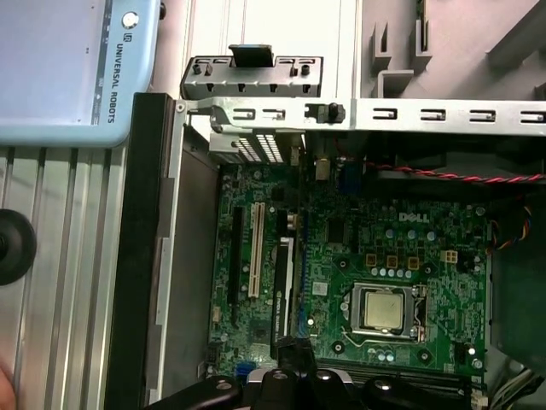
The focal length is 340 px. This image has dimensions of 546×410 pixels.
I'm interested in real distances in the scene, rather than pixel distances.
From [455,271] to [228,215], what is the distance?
21.4 centimetres

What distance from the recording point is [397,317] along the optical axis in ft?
0.972

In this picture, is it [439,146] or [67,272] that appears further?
[67,272]

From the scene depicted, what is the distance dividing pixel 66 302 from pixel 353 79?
0.378m

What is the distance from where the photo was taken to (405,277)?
0.302 m

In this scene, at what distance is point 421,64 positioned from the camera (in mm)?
314

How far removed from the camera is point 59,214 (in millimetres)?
367

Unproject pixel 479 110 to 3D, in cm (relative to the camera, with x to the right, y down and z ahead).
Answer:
(9.6, -4.6, 15.5)

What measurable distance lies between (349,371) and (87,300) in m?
0.277

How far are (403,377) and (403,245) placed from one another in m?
0.115

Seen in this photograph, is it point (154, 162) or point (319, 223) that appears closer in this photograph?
point (154, 162)

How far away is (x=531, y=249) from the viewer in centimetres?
25.0

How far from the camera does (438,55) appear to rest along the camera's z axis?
1.047ft

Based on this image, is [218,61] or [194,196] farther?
[194,196]

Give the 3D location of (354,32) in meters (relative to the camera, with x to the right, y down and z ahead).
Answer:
(0.081, -0.176, 0.333)

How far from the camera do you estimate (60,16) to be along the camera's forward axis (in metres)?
0.350

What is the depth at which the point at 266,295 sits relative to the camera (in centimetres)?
31.5

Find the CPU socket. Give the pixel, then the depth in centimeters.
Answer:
(383, 310), 29.8 centimeters
